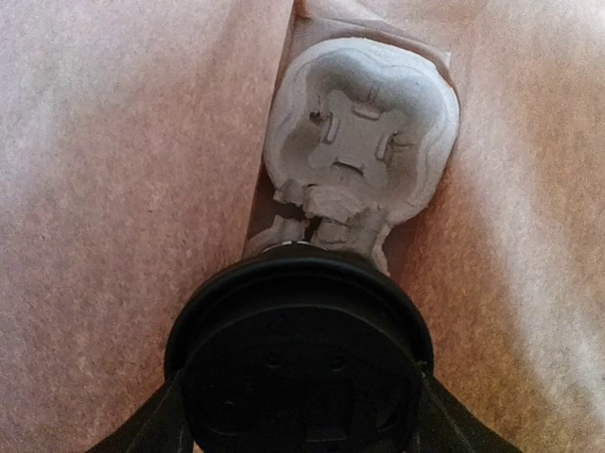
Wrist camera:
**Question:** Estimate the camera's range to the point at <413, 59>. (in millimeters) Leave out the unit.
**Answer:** 165

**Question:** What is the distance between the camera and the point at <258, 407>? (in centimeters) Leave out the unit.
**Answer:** 7.4

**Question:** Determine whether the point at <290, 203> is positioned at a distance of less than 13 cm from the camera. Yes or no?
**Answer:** no

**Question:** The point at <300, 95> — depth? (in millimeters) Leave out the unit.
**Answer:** 176

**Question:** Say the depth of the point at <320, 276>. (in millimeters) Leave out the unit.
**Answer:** 83

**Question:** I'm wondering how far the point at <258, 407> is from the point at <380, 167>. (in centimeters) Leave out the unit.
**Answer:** 15.0

